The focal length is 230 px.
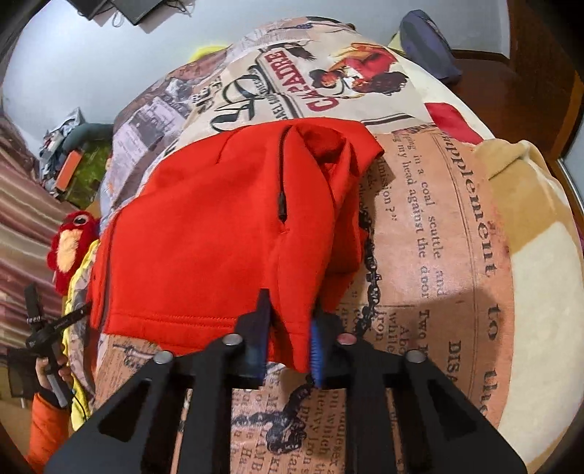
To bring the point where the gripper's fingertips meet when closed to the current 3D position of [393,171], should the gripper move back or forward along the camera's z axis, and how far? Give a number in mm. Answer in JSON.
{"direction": "forward", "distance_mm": 35}

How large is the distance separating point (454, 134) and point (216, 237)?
0.282 m

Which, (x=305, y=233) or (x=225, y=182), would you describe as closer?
(x=305, y=233)

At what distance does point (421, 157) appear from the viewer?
153 millimetres

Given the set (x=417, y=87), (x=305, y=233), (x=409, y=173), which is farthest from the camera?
(x=417, y=87)

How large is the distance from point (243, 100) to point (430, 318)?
32.7 cm

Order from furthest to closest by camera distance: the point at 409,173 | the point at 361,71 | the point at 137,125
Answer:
1. the point at 137,125
2. the point at 361,71
3. the point at 409,173

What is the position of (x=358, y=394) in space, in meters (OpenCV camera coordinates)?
(0.021, 0.044, 0.051)

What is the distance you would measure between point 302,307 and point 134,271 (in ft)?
0.426

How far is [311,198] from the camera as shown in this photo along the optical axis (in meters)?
0.116

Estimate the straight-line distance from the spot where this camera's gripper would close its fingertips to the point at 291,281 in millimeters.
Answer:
32

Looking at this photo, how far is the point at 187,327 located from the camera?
123mm

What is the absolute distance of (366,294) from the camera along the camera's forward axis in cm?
14.6

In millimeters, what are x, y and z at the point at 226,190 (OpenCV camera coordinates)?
(-39, -34, 145)

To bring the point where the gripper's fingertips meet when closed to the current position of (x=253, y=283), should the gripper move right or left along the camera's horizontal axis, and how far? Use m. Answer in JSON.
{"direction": "left", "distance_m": 0.019}

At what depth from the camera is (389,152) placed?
17.0 cm

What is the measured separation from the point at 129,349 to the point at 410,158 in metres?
0.327

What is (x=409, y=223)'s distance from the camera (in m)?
0.148

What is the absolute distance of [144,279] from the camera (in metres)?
0.138

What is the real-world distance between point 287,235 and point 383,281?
0.083m

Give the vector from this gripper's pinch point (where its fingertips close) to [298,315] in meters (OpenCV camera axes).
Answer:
(0.005, -0.003, -0.031)

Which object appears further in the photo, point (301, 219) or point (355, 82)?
point (355, 82)

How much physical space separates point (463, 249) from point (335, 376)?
12.4 centimetres

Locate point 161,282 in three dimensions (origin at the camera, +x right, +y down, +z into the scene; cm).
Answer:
(-8.4, 2.8, 13.4)

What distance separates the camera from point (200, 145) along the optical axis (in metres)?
0.210

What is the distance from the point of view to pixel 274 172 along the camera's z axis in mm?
125

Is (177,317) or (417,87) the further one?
(417,87)
